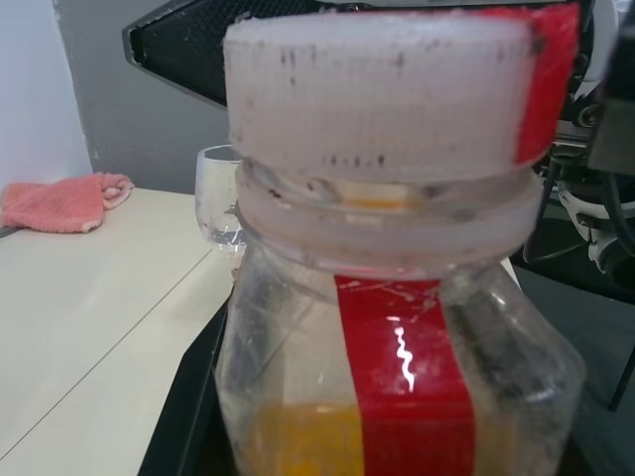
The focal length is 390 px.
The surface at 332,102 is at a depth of 76 mm.
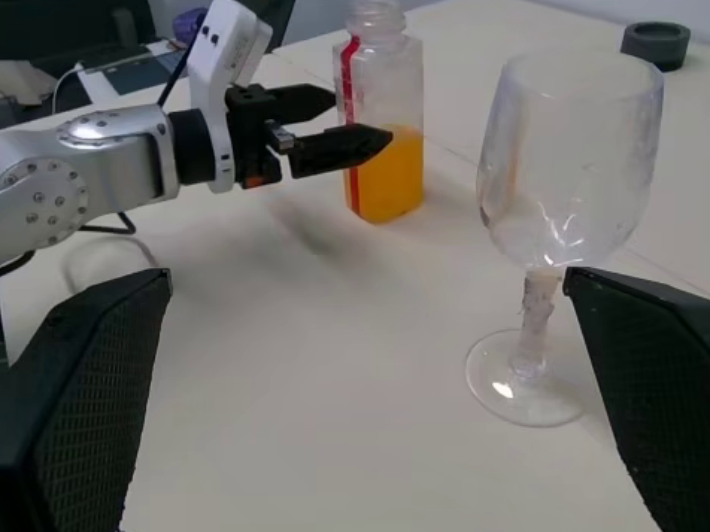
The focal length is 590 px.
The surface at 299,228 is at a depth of 433 mm.
